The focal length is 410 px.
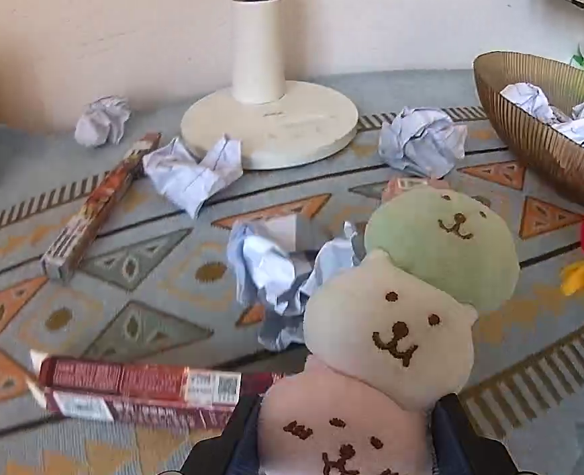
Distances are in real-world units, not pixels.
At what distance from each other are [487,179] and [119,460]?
32.3cm

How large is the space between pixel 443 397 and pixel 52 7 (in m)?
0.44

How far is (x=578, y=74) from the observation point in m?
0.38

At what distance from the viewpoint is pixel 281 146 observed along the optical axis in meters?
0.31

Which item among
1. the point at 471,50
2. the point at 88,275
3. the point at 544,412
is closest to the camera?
the point at 544,412

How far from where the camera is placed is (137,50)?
37.1cm

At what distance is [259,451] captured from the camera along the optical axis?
4.01 inches

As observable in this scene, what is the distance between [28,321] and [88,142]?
0.19m

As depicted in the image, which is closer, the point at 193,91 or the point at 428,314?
the point at 428,314

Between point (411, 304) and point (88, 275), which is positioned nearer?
point (411, 304)

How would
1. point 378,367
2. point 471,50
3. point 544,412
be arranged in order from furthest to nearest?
point 471,50, point 544,412, point 378,367

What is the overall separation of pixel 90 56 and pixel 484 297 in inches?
16.17

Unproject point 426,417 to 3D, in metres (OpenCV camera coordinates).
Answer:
(0.039, 0.052, 0.108)

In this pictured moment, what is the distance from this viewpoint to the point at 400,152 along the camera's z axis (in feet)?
0.99

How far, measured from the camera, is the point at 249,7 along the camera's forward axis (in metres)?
0.31

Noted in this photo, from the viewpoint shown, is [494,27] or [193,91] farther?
[494,27]

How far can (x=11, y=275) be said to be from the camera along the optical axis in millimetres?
246

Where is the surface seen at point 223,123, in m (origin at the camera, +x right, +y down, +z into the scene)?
(-0.060, -0.098, 0.345)

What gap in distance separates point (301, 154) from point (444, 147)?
10.7cm

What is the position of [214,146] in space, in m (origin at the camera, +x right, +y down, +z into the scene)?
(-0.058, -0.069, 0.301)

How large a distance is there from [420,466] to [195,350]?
0.13 metres

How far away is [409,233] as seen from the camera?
12.9 centimetres

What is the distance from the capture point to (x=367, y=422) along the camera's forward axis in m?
0.10
